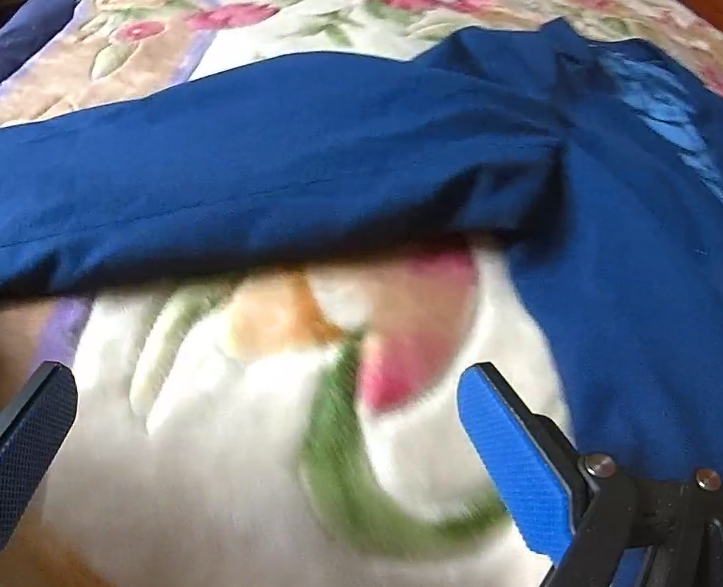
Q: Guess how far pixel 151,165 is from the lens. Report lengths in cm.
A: approx. 18.9 centimeters
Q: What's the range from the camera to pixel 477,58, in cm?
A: approx. 29.2 centimeters
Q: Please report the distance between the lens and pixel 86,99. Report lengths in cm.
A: approx. 24.4 centimeters
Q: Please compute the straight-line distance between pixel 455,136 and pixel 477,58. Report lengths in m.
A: approx. 0.135 meters
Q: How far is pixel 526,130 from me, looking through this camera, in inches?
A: approx. 8.6 inches
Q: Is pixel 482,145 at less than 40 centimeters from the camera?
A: yep
